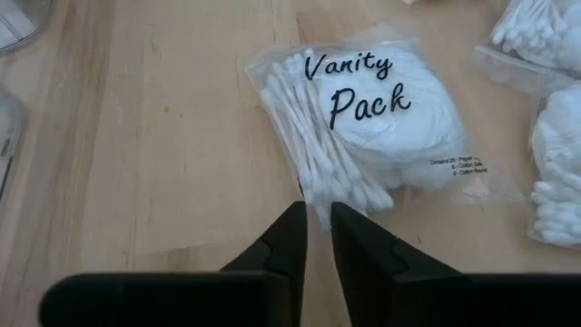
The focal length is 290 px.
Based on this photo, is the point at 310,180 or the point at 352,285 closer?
the point at 352,285

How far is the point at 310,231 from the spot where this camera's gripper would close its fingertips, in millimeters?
16

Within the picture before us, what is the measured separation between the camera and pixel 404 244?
71 mm

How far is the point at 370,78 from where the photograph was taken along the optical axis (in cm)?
12.8

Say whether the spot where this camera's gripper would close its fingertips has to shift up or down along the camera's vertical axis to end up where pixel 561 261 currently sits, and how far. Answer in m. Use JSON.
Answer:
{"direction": "down", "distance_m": 0.021}

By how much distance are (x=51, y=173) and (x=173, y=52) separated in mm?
87

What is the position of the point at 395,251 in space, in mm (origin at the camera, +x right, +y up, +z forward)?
(23, -19, 67)

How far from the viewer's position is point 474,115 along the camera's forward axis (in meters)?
0.157

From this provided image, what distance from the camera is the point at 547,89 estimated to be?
164 mm

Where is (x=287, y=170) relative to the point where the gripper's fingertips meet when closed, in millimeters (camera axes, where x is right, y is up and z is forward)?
(-13, 17, 26)

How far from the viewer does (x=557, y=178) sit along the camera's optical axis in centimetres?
12.6

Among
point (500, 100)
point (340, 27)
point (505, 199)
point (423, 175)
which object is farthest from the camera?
point (340, 27)

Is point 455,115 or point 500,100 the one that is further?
point 500,100

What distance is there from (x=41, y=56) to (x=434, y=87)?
0.669 ft

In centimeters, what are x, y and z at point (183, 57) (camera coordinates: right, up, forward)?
(-6.1, 6.1, 16.5)

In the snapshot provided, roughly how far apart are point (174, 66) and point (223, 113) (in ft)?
0.143

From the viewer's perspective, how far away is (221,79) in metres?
0.159

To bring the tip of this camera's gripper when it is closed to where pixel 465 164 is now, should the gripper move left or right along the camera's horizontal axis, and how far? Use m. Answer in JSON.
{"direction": "right", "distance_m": 0.056}

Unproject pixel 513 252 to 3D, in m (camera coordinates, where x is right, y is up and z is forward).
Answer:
(0.094, -0.037, 0.124)

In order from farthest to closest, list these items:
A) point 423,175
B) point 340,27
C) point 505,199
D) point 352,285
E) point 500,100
1. point 340,27
2. point 500,100
3. point 505,199
4. point 423,175
5. point 352,285

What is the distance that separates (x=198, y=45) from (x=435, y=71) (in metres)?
0.139

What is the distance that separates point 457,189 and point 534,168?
0.045 metres

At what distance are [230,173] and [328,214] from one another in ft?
0.161

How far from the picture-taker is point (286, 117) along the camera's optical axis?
0.429 ft

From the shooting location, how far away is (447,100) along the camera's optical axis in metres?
0.125

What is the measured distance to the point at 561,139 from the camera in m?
0.132

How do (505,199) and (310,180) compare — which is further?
(505,199)
